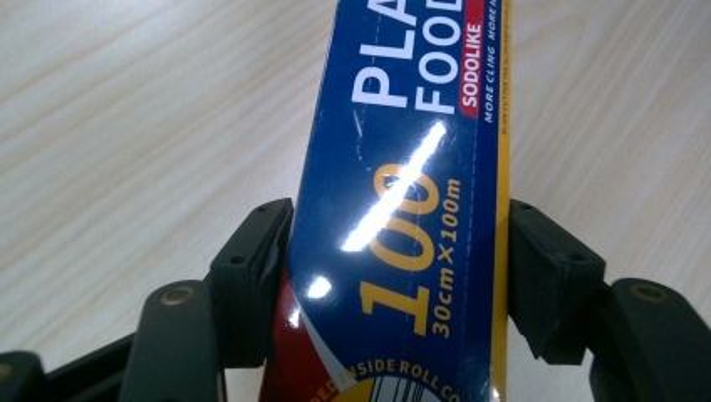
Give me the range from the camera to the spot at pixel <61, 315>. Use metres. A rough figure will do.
It's about 0.11 metres away.
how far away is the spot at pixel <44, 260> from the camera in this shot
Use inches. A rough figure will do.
Maybe 5 inches.
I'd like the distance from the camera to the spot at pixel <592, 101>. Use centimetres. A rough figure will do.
About 16 centimetres.
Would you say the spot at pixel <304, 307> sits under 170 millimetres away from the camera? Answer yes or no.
yes
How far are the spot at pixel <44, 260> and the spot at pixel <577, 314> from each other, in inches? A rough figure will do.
The distance is about 6 inches.
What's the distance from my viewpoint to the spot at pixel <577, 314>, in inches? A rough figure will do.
That's 3 inches.
